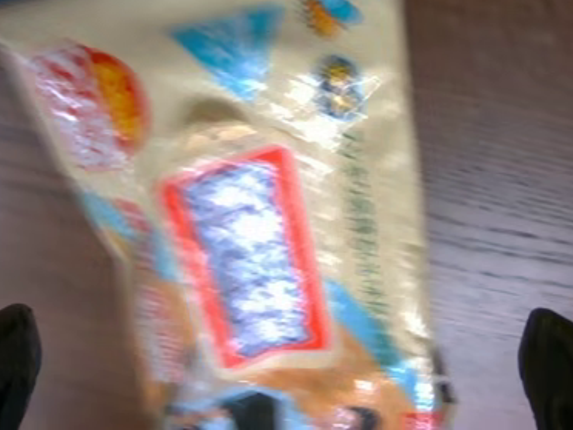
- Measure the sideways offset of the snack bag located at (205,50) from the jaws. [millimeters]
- 20 millimeters left.
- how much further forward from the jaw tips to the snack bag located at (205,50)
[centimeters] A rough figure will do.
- 7 centimeters.
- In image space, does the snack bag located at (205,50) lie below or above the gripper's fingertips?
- Above.
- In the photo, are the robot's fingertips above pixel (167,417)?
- Yes.
